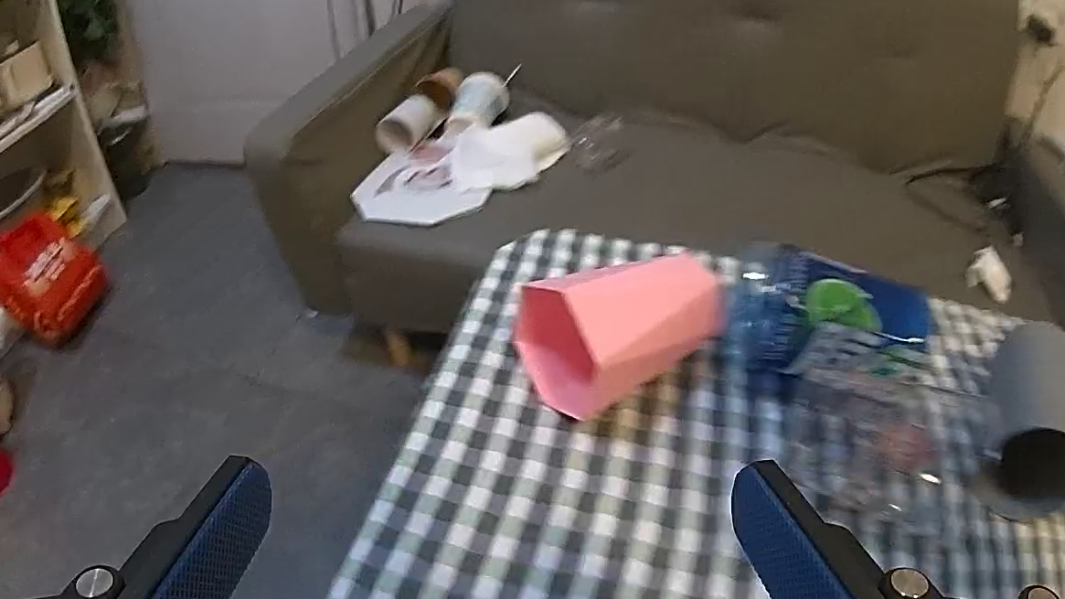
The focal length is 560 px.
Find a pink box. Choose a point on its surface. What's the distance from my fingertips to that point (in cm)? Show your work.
Where the fingertips would meet: at (499, 451), depth ~ 13.1 cm
Pink box: at (600, 331), depth ~ 24.1 cm
Ahead = object depth - fingertip depth = 24.1 - 13.1 = 11.0 cm
Right of the fingertips ~ 4.3 cm
Down from the fingertips ~ -2.3 cm
Total distance = sqrt(ahead**2 + right**2 + down**2) = sqrt(11.0**2 + 4.3**2 + (-2.3)**2) = 12.0 cm
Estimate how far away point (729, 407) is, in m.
0.270
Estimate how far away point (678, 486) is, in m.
0.239
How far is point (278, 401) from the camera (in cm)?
93.4
